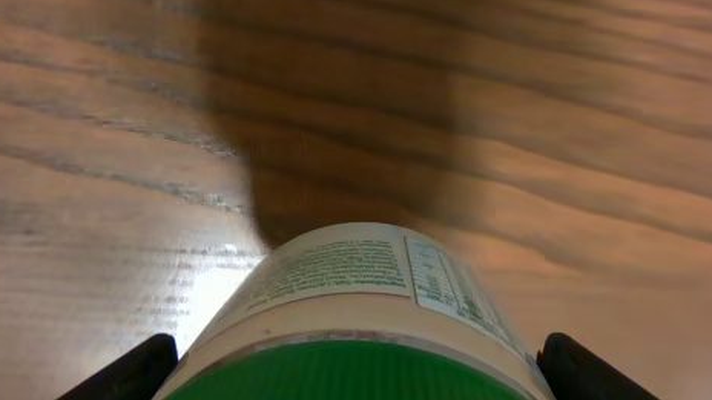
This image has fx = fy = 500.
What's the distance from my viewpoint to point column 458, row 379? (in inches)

2.5

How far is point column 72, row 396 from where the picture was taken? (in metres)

0.071

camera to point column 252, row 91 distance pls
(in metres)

0.132

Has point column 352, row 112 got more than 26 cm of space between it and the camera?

no

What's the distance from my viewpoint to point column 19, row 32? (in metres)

0.120

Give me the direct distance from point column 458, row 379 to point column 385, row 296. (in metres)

0.018

